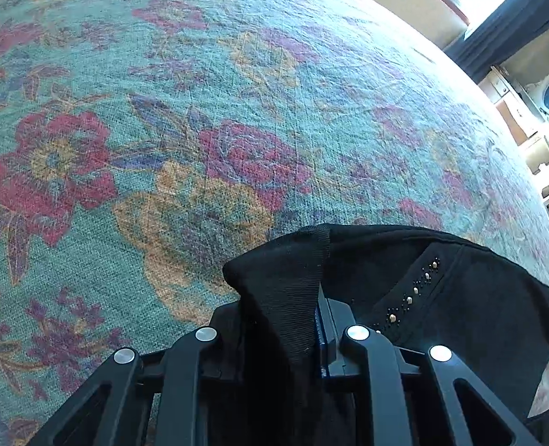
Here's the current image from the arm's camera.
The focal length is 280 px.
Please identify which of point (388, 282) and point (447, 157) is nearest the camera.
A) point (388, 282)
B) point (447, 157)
A)

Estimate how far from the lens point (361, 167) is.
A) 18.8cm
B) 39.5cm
A)

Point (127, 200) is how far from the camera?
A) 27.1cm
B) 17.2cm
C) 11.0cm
C)

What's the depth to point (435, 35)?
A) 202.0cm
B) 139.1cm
A)

